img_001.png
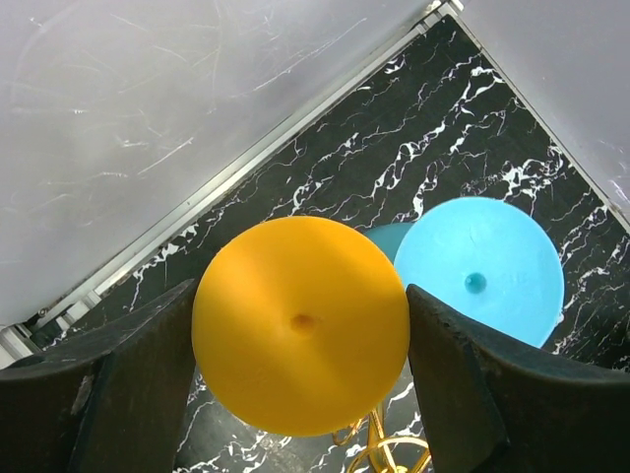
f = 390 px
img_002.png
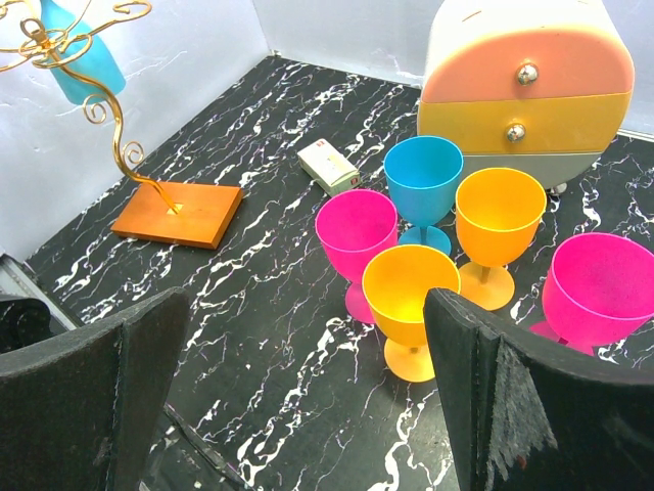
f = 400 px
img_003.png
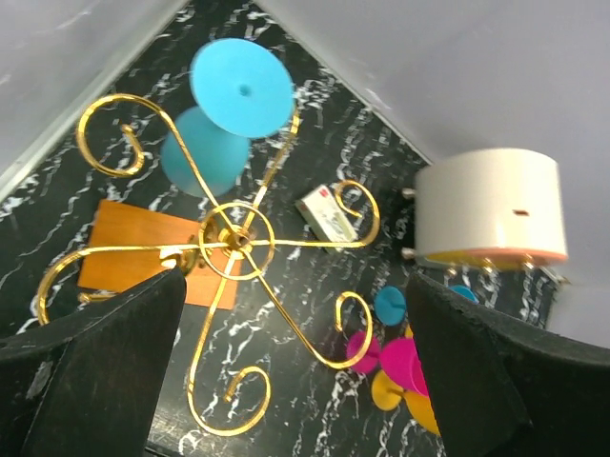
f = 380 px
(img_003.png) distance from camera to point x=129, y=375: 4.0 in
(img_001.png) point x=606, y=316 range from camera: 22.1 in
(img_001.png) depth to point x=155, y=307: 4.3 in
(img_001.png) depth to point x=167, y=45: 8.4 in
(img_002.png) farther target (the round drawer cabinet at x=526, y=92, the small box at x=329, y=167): The small box
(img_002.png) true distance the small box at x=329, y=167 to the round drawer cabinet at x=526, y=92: 12.0 in
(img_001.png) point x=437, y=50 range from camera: 21.7 in
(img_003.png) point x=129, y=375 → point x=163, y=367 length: 1.1 in
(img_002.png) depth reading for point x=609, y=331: 12.7 in
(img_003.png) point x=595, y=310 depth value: 37.1 in
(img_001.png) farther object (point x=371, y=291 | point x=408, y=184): Point x=408, y=184
